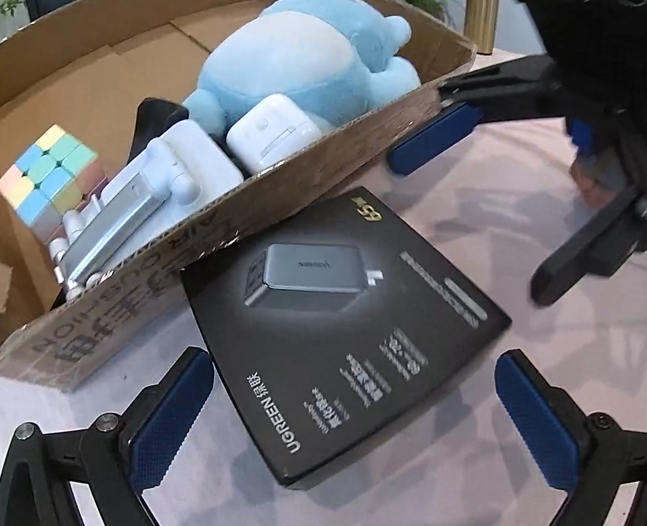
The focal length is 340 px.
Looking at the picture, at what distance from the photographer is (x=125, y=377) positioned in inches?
5.98

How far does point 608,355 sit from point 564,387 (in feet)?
0.141

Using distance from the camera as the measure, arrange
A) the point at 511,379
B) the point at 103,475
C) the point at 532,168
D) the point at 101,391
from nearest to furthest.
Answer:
the point at 103,475
the point at 511,379
the point at 101,391
the point at 532,168

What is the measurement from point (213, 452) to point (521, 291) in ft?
0.618

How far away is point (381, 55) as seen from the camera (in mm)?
208

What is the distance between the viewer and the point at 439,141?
0.174m

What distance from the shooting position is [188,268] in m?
0.134

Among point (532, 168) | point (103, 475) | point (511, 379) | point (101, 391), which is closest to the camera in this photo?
point (103, 475)

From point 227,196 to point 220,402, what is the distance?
0.313ft

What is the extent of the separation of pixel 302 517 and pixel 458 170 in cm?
26.3

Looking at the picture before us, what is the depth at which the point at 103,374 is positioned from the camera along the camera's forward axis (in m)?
0.152

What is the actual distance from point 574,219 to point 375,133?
0.590ft

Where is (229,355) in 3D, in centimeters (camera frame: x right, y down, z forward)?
(-3.2, 3.1, 10.9)

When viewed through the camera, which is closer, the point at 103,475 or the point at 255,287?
the point at 103,475

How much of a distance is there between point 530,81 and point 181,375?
0.210 metres

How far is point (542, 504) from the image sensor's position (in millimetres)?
100

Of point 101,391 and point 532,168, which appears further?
point 532,168

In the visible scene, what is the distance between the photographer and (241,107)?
170 mm

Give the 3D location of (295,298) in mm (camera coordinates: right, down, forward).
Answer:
(-10, 12, 116)

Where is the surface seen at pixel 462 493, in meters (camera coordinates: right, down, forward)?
(0.057, 0.101, 0.112)

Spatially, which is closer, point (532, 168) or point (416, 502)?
point (416, 502)

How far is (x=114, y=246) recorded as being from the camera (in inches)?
4.86

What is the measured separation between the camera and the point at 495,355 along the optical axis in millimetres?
154
